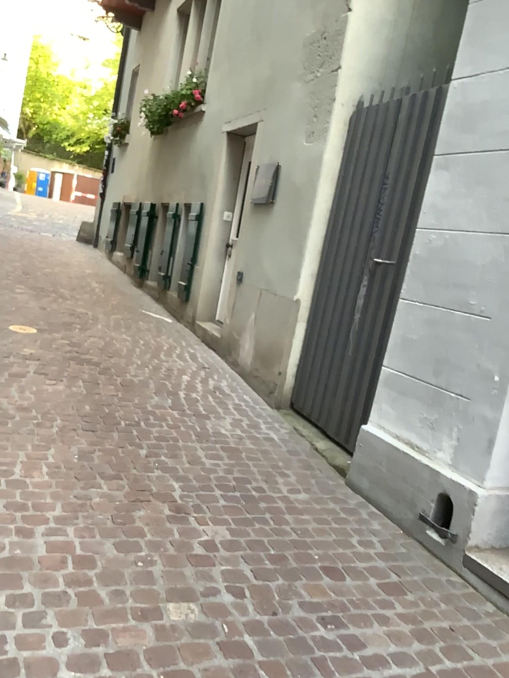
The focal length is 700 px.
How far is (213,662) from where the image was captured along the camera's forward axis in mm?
2022

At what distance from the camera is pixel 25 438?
3398 millimetres

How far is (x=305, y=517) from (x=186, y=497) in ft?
1.75

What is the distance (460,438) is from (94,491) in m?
1.57

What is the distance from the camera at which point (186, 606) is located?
2.27 m

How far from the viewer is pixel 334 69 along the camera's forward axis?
4.64 metres

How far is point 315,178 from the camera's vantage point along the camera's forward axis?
4.64 meters

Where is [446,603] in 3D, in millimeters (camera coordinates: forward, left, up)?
(2606, -707, -972)

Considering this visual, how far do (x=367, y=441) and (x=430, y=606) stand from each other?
3.62ft

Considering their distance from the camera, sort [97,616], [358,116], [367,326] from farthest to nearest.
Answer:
[358,116]
[367,326]
[97,616]

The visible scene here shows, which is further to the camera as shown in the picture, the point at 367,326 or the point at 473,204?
the point at 367,326

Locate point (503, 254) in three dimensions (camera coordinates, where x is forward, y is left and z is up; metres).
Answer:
(2.92, -1.03, 0.35)

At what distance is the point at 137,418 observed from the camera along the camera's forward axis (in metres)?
4.02

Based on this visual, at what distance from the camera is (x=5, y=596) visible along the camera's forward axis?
2148 millimetres

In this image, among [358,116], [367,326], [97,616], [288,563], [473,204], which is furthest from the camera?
[358,116]

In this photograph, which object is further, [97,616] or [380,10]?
[380,10]

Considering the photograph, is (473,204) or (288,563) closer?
(288,563)

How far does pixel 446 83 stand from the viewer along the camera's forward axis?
139 inches

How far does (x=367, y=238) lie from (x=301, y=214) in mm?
781

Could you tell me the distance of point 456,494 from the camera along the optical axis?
2.91 meters

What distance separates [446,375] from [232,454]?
124cm

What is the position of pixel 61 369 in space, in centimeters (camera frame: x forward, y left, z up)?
(463, 127, -20)

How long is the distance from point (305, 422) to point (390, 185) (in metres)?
1.59
